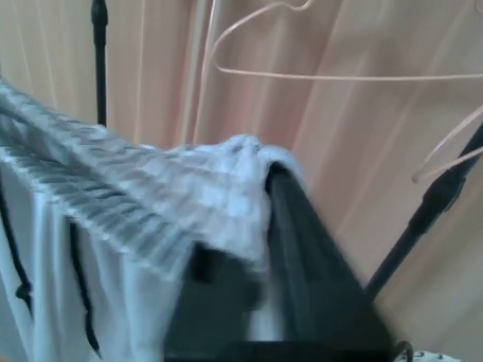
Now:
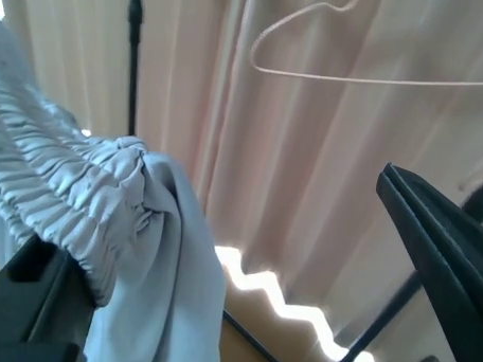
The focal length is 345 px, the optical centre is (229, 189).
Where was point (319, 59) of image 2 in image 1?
[286, 57]
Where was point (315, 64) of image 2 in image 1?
[282, 61]
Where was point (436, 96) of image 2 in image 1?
[399, 90]
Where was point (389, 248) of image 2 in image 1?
[362, 238]
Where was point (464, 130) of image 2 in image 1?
[426, 122]
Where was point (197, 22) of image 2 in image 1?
[164, 22]
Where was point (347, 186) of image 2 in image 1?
[320, 180]
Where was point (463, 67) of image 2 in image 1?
[422, 61]
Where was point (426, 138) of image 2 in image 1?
[391, 130]
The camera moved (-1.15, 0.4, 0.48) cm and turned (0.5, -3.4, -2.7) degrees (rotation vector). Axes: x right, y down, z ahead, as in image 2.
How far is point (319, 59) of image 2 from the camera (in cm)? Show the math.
In image 1: (286, 57)
Lens distortion: small
Corrected for the turn = (286, 57) rotated by (-0.5, 3.4, 2.7) degrees = (313, 62)
Parallax in x = 313 - 319 = -6 px, too small to triangulate
Depth by eye ≈ 78.4 cm
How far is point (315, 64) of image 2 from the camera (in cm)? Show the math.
In image 1: (282, 61)
Lens distortion: small
Corrected for the turn = (282, 61) rotated by (-0.5, 3.4, 2.7) degrees = (309, 66)
Parallax in x = 309 - 315 = -6 px, too small to triangulate
Depth by eye ≈ 79.3 cm
